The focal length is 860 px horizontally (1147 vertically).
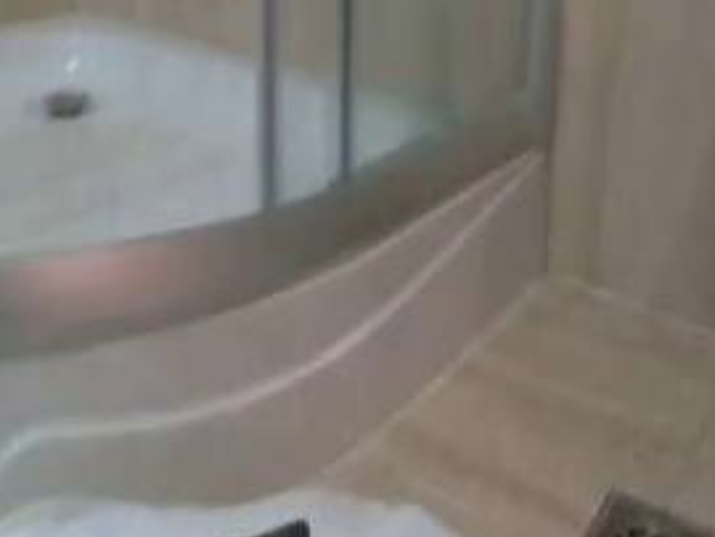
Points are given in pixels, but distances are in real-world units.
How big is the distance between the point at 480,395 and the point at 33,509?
493mm

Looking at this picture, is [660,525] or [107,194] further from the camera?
[107,194]

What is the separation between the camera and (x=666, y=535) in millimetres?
760

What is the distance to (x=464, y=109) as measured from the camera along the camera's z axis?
96.7 cm

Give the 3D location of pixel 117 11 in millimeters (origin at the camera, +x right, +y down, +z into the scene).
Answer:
(-388, -319, 1492)

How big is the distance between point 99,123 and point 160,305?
60.9 cm

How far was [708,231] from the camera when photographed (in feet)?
3.31

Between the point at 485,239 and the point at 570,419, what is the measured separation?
195mm

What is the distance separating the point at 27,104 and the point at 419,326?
711 millimetres

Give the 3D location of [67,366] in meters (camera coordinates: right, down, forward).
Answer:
(-0.217, 0.056, 0.693)

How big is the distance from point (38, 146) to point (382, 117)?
56.4 centimetres

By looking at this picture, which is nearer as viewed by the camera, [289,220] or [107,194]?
[289,220]

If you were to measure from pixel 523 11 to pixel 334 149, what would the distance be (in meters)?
0.37

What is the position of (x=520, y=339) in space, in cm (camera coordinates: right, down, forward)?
(19.8, 6.4, 102.2)

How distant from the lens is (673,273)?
3.430 feet

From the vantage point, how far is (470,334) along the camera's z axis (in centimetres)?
99.6

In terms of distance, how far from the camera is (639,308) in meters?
1.08

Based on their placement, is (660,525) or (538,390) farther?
(538,390)

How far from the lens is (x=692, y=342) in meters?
1.01

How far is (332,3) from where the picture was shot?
2.485 ft

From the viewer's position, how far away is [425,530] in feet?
1.94
